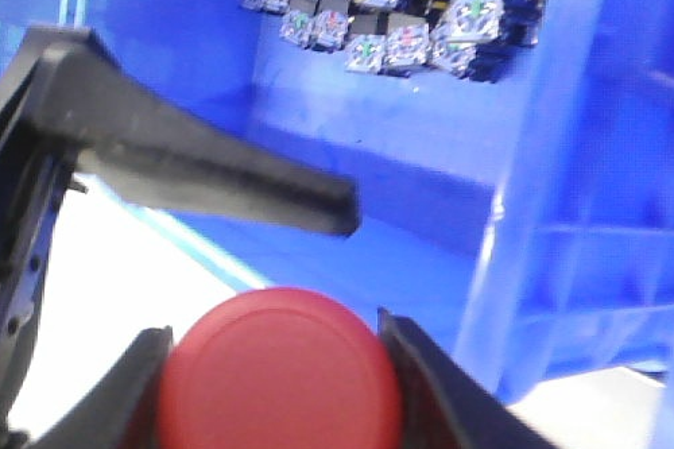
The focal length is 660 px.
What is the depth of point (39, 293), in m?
0.180
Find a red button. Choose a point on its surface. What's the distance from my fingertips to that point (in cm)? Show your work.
Where the fingertips would meet: at (277, 371), depth ≈ 11.7 cm
Red button: at (278, 409), depth ≈ 9.7 cm
Forward = object depth - fingertip depth = 9.7 - 11.7 = -2.0 cm
Right of the fingertips ≈ 0.0 cm
Down from the fingertips ≈ 0.0 cm
Total distance = √(forward² + right² + down²) = √((-2.0)² + 0.0² + 0.0²) = 2.0 cm
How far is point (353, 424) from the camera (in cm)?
9.6
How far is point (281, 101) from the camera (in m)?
0.501
